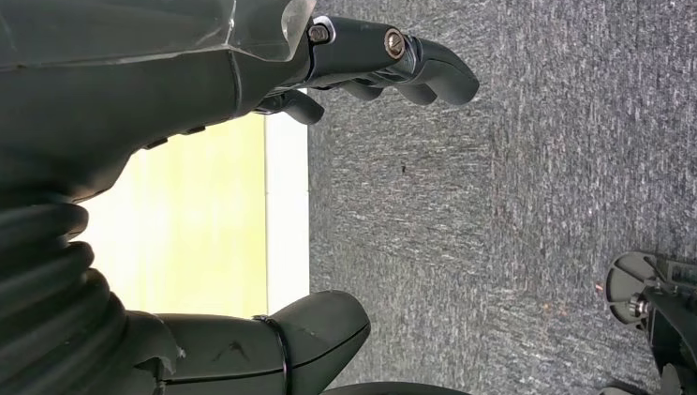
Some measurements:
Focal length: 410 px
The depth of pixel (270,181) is 4.3 feet.
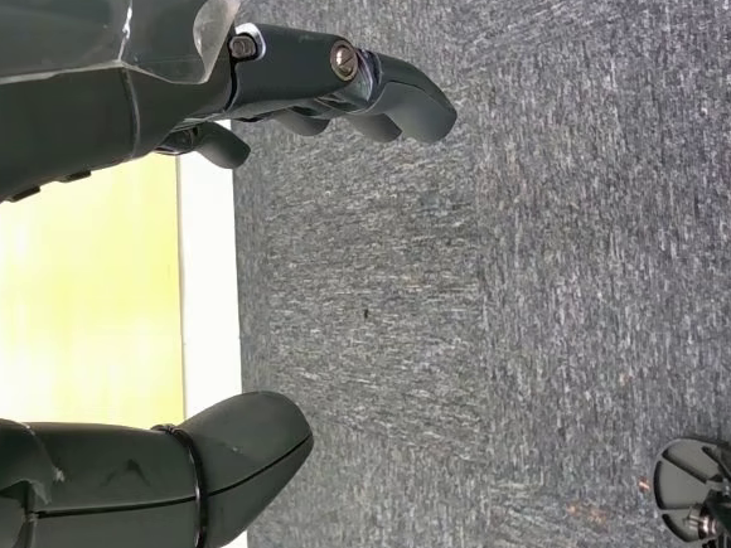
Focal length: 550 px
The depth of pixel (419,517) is 2.9 feet.
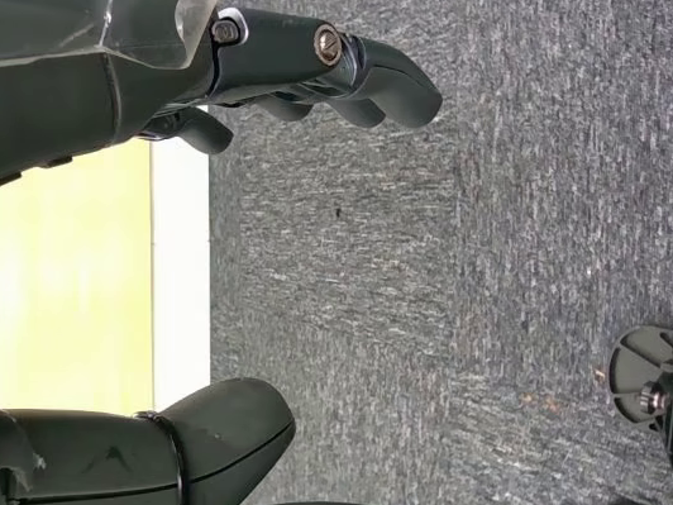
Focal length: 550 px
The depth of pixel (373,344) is 2.9 feet.
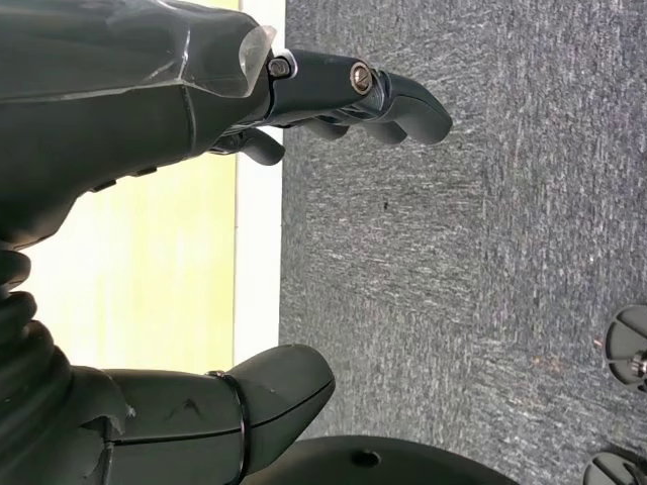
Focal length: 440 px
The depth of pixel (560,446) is 2.1 feet.
